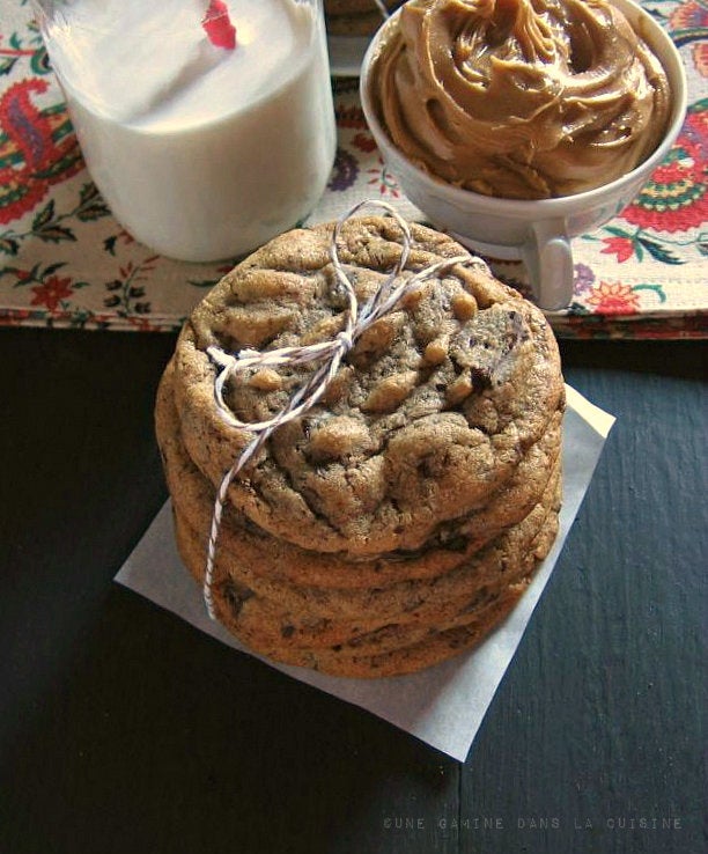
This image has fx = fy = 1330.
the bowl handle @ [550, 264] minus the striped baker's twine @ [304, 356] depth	7.1 cm.
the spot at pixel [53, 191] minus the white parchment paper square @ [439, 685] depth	9.7 cm.
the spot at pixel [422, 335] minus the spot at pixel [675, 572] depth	-5.2 cm.
